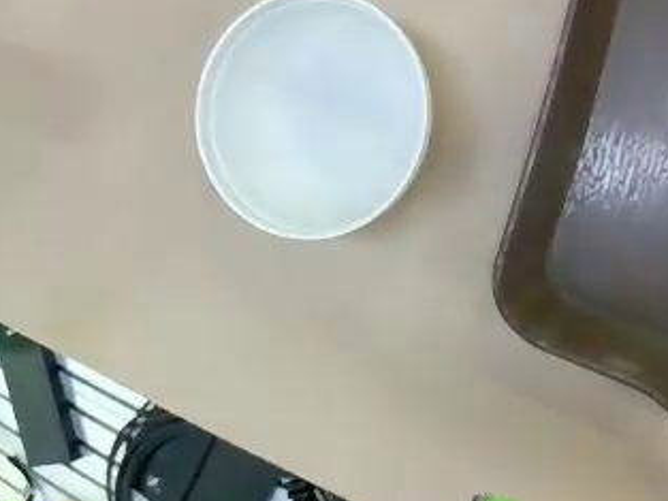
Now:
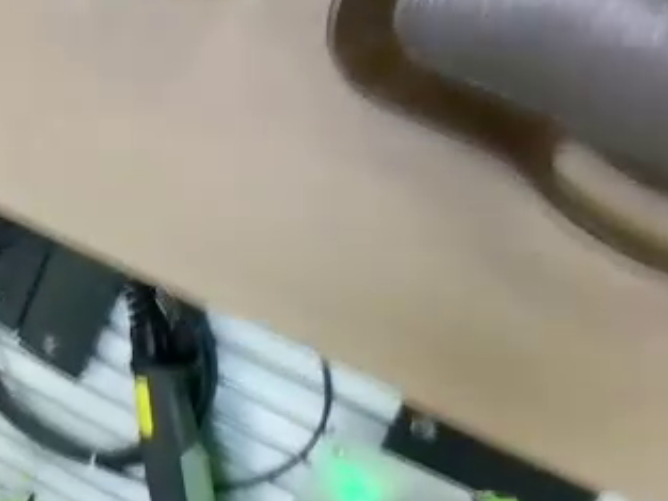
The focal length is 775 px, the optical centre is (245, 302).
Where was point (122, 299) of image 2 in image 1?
[282, 490]
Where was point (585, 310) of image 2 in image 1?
out of view
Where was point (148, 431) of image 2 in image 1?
out of view
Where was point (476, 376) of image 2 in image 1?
out of view
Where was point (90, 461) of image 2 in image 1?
out of view
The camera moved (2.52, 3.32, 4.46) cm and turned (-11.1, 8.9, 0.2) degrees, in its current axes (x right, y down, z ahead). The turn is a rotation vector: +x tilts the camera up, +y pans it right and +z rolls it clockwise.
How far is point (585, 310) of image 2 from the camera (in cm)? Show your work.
Same point in image 1: out of view, so can't triangulate
Estimated depth ≈ 31.6 cm
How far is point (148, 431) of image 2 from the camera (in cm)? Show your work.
Same point in image 1: out of view, so can't triangulate
Estimated depth ≈ 54.4 cm
